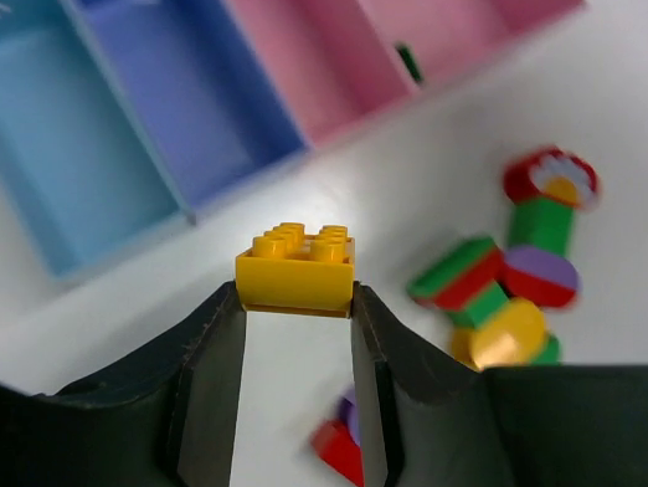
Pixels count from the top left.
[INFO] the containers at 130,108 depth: 10.1 inches
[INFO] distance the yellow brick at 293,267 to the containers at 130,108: 7.0 inches
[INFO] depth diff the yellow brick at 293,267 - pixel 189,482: 2.0 inches
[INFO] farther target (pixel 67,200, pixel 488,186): pixel 488,186
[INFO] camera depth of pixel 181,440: 3.0 inches
